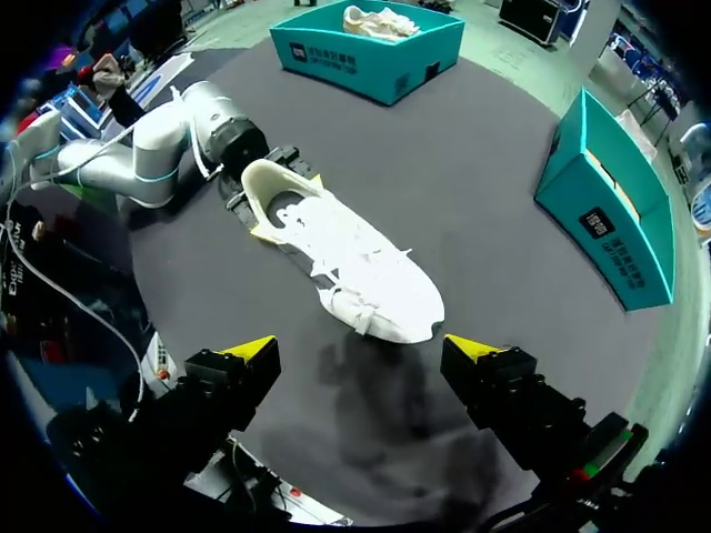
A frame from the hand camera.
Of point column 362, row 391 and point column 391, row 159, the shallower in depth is point column 362, row 391.
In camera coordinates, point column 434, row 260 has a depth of 30.9 cm.
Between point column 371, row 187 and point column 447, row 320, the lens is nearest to point column 447, row 320.
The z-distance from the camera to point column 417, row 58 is 31.5 cm.
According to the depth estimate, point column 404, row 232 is 32.3 cm from the camera.
